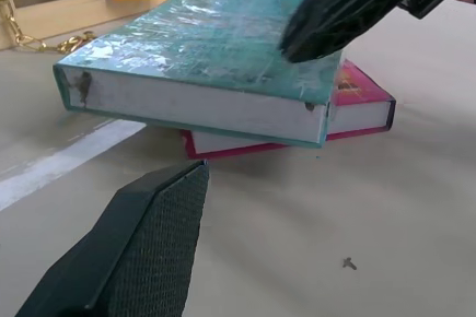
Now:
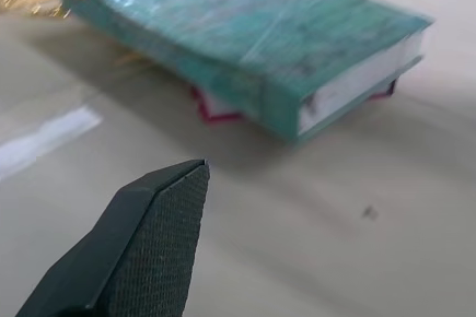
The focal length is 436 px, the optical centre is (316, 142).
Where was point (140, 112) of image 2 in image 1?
[128, 149]
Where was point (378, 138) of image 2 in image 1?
[370, 176]
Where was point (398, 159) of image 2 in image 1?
[389, 200]
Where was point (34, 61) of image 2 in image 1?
[34, 97]
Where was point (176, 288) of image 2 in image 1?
on the gripper
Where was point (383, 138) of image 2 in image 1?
[376, 176]
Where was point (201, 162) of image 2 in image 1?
on the gripper
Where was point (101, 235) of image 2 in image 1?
on the gripper
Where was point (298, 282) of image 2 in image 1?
out of view
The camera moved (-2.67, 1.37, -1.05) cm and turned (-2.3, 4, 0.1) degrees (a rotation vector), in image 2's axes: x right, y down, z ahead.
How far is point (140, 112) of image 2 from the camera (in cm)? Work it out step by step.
In image 1: (128, 149)
Lens distortion: small
Corrected for the turn = (128, 149) rotated by (2.3, -4, -0.1) degrees = (91, 132)
Disparity in x = 91 - 140 = -49 px
Pixels from centre = 91 - 316 = -225 px
Depth = (focal length * move right - pixels from centre * move ahead) / disparity = (436 * (-2.67) - (-225) * (-1.05)) / (-49) = (-1164.12 - 236.25) / (-49) = -1400.37 / (-49) = 28.6 cm
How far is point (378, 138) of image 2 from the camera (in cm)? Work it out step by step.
In image 1: (370, 176)
Lens distortion: small
Corrected for the turn = (370, 176) rotated by (2.3, -4, -0.1) degrees = (339, 158)
Disparity in x = 339 - 378 = -39 px
Pixels from centre = 339 - 316 = 23 px
Depth = (focal length * move right - pixels from centre * move ahead) / disparity = (436 * (-2.67) - 23 * (-1.05)) / (-39) = (-1164.12 - (-24.15)) / (-39) = -1139.97 / (-39) = 29.2 cm
